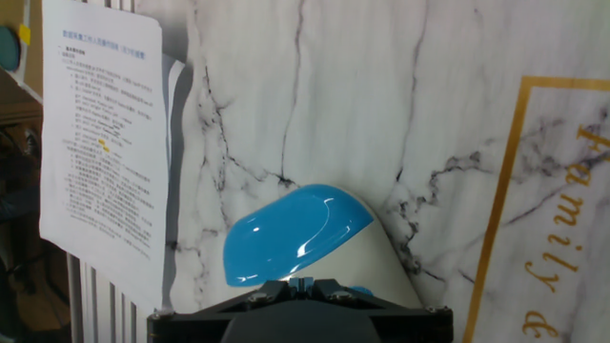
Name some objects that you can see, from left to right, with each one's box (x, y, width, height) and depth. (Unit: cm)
white printed paper sheet: [40, 0, 128, 313]; 47.8 cm
blue and white plastic container: [223, 185, 198, 123]; 29.4 cm

